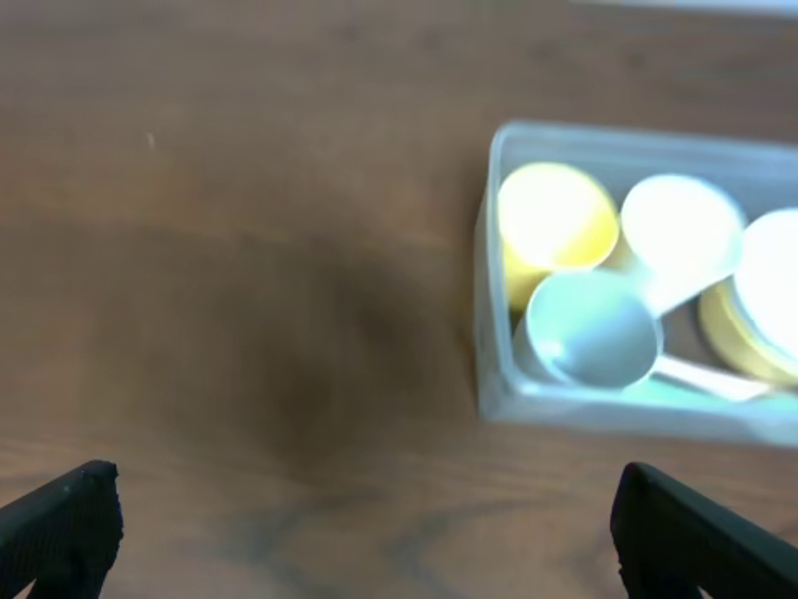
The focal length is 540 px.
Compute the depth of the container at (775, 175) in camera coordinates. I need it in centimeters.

Along the camera's viewing axis, the container at (775, 175) is 37.0 cm out.

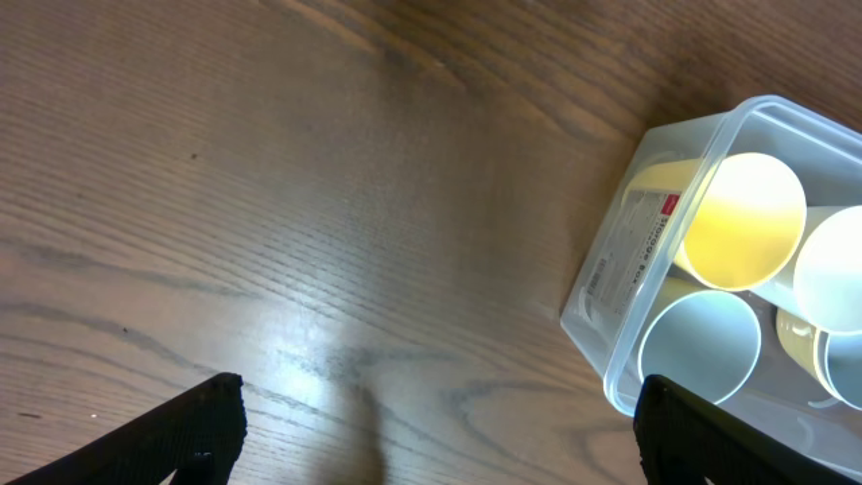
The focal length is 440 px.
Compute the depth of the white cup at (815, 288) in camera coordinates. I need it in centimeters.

Along the camera's viewing axis, the white cup at (815, 288) is 25.2 cm out.

